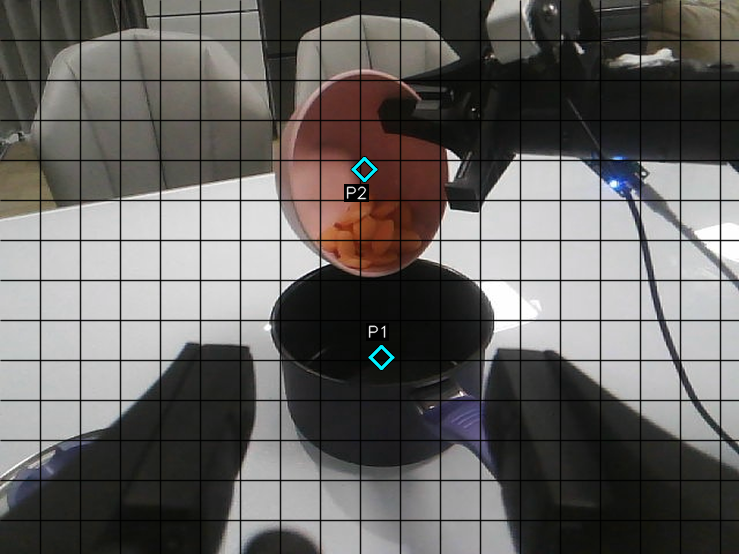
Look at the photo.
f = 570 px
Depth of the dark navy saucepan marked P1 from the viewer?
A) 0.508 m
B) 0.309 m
A) 0.508 m
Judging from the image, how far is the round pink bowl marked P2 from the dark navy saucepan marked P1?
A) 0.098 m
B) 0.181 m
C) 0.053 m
B) 0.181 m
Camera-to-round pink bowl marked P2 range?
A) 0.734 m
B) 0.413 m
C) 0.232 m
B) 0.413 m
